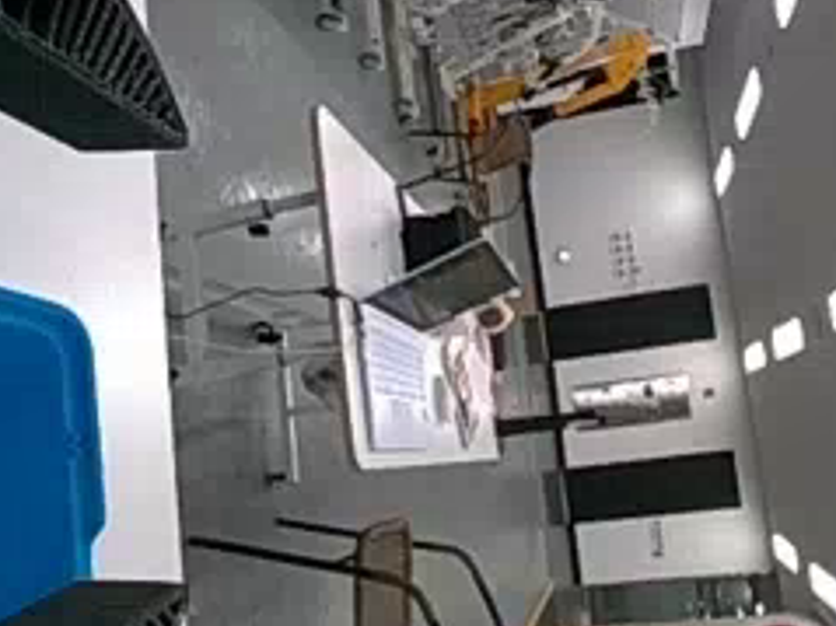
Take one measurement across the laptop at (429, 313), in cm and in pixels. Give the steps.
Actual size ~ 32.5 cm
Endpoints: (370, 418), (470, 241)
Size in pixels = sqrt((470 - 370)**2 + (418 - 241)**2) = 203 px
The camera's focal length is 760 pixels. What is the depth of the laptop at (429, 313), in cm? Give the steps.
Depth = focal length * actual size / size in pixels = 760 * 32.5 / 203 = 121.7 cm
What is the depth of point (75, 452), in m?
0.397
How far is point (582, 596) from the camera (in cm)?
868.7
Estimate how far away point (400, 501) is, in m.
3.675
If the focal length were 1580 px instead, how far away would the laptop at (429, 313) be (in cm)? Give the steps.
Depth = focal length * actual size / size in pixels = 1580 * 32.5 / 203 = 253.0 cm
